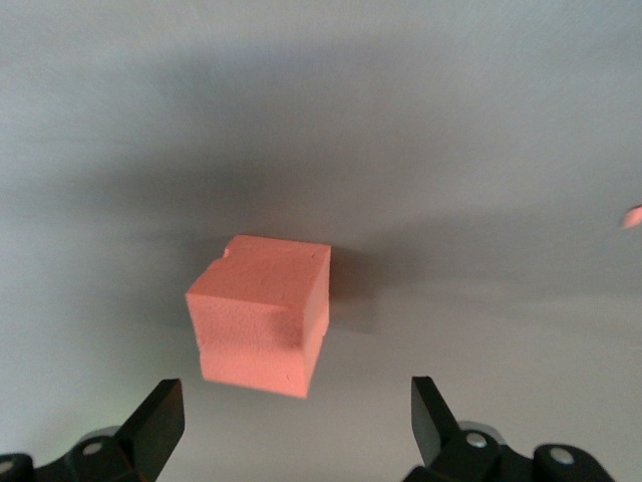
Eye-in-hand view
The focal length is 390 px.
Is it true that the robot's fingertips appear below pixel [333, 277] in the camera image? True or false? True
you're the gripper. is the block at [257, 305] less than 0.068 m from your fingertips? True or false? True
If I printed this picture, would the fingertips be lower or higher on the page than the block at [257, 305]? Lower
